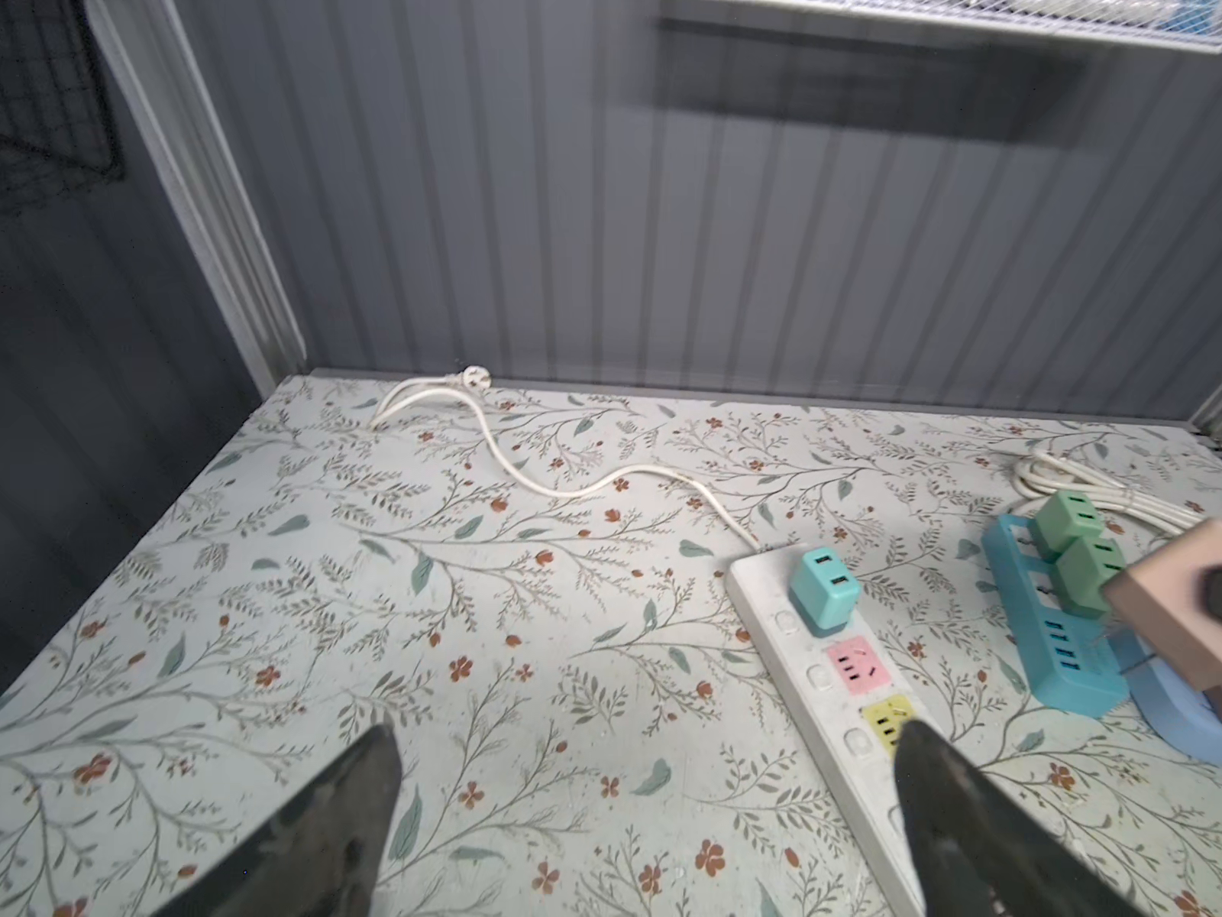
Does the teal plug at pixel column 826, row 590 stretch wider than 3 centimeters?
Yep.
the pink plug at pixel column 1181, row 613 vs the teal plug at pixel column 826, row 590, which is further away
The teal plug.
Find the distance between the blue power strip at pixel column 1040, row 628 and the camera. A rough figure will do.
About 39 centimeters.
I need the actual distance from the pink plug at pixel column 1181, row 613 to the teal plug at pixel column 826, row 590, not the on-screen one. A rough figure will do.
About 18 centimeters.
